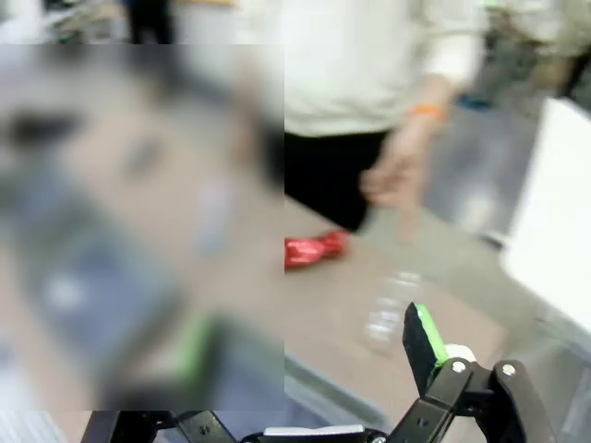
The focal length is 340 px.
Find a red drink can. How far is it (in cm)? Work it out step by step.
Pixel: (314, 250)
Endpoints: (285, 254), (347, 244)
Size in pixels = √((347 - 285)² + (254 - 244)²) = 63 px
Real size ≈ 10.4 cm
Distance from the camera = focal length · real size / size in pixels = 340 · 10.4 / 63 = 56.1 cm
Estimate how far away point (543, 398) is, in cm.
116.8
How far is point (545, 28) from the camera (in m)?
1.816
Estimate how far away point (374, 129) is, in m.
0.681
